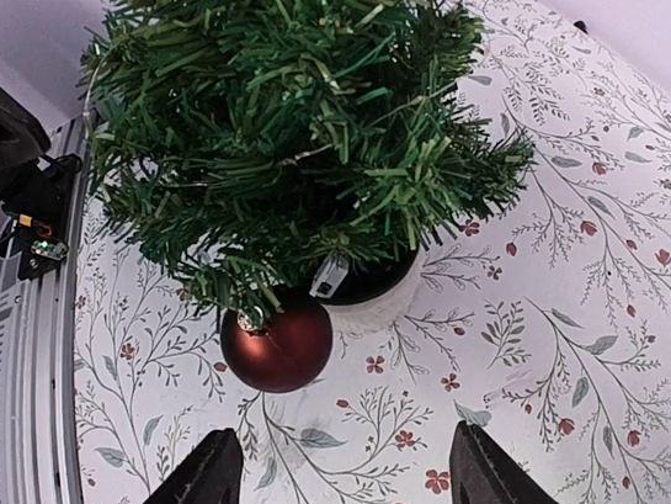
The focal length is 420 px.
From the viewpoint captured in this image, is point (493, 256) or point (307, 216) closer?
point (307, 216)

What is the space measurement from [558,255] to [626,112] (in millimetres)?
220

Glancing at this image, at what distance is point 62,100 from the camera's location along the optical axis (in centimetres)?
55.1

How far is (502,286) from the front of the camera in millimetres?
301

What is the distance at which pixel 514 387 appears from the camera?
0.852 ft

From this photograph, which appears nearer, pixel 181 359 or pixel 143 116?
pixel 143 116

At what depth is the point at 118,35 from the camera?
119 mm

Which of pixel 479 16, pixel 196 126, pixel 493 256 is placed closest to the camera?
pixel 196 126

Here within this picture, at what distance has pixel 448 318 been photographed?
0.297m

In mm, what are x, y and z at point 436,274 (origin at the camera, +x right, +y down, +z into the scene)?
(78, 17, 318)

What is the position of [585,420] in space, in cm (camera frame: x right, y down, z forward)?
(16.8, 11.6, 23.4)

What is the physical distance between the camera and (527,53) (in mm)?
447

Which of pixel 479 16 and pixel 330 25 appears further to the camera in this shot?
pixel 479 16

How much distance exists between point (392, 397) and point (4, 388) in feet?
1.295

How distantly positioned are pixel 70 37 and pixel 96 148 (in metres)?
0.548

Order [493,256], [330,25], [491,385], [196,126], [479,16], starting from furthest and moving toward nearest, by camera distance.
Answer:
[479,16], [493,256], [491,385], [196,126], [330,25]

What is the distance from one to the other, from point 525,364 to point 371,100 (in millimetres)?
228

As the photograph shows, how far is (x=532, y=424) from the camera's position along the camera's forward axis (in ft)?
0.798

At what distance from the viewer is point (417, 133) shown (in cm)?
11.7

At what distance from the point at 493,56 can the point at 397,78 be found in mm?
416

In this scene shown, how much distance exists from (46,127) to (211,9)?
663 mm

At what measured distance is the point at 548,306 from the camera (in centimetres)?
28.4

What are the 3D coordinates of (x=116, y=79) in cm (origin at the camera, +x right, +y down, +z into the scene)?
(-7.9, -6.1, 12.7)
